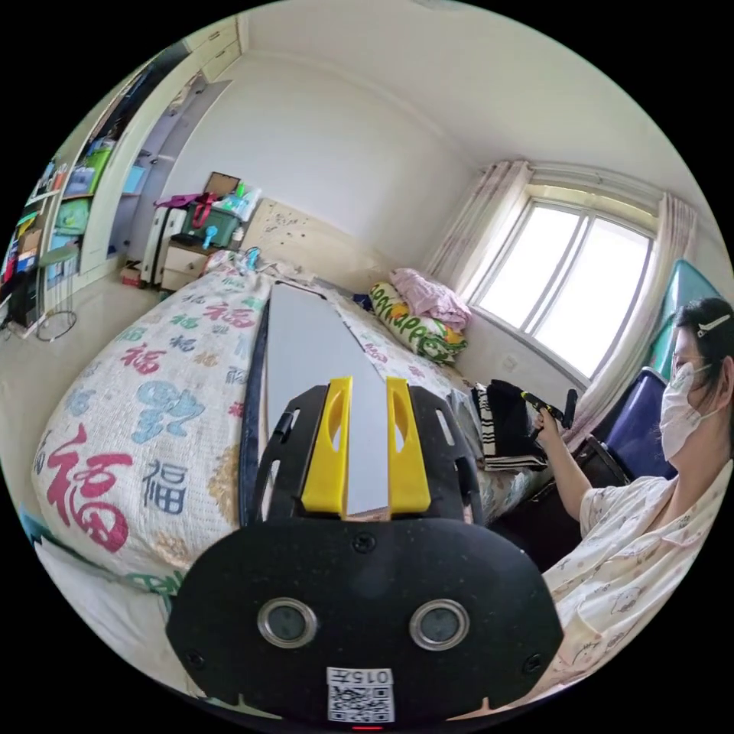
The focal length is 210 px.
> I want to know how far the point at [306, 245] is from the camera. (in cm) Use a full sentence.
The camera is separated from the point at [306, 245] by 218.4 centimeters.
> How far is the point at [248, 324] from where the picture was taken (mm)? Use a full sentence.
In this image, the depth of the point at [248, 324] is roughly 860 millimeters.
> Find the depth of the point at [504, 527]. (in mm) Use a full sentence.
The point at [504, 527] is at a depth of 745 millimeters.
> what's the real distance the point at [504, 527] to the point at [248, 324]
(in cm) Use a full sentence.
Between the point at [504, 527] and the point at [248, 324], the distance is 153.0 centimeters.
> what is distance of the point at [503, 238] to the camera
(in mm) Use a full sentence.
The point at [503, 238] lies at roughly 1991 millimeters from the camera.
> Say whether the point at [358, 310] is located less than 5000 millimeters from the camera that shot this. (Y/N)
Y
